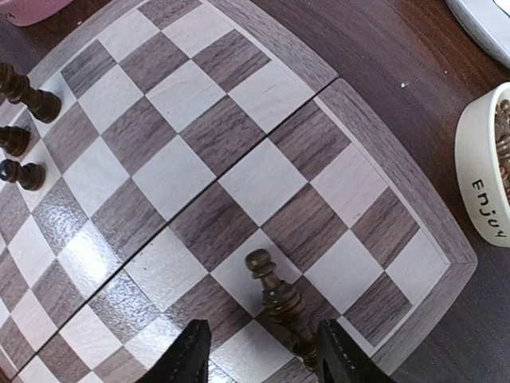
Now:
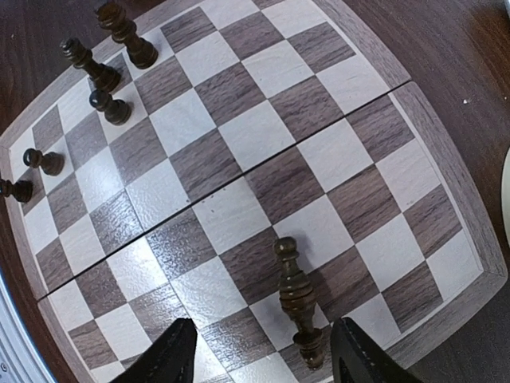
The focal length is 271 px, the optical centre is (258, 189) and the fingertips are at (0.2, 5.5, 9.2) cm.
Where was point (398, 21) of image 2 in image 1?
[317, 11]
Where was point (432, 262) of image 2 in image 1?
[392, 270]
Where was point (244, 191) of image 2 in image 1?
[172, 243]
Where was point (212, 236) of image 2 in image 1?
[151, 294]
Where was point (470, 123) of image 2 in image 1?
[412, 107]
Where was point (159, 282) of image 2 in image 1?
[115, 346]
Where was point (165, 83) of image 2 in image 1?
[72, 135]
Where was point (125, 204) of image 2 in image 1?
[61, 274]
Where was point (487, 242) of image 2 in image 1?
[449, 234]
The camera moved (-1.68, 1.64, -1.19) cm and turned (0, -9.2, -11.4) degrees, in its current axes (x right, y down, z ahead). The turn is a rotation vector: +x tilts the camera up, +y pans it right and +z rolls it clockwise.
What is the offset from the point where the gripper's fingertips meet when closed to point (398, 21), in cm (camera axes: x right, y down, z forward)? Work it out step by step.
In image 1: (317, 11)
Lens distortion: too large to triangulate
Depth ~ 16.6 cm
Right of the camera ~ 11.0 cm
Down from the camera ~ -13.2 cm
Offset = (right, down, depth) - fingertips = (11.0, -13.2, 16.6) - (0.2, 5.5, 9.2) = (10.8, -18.7, 7.4) cm
Is that point where the fingertips would close? no
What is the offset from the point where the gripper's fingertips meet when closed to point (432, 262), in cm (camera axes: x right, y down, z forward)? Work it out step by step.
In image 1: (392, 270)
Lens distortion: noticeable, but triangulation still works here
With the camera's turn undone = (392, 270) rotated by (0, 9.2, 11.4) degrees = (430, 310)
Parallax in y = 310 - 262 = 48 px
Pixels from centre = 310 - 189 = 121 px
Depth = (focal length * move down - pixels from centre * move ahead) / parallax = (271 * 1.64 - 121 * (-1.19)) / 48 = (444.44 - (-143.99)) / 48 = 588.43 / 48 = 12.3 cm
Right of the camera ~ 9.5 cm
Down from the camera ~ 3.9 cm
Offset = (right, down, depth) - fingertips = (9.5, 3.9, 12.3) - (0.2, 5.5, 9.2) = (9.3, -1.6, 3.1) cm
Is that point where the fingertips would close? no
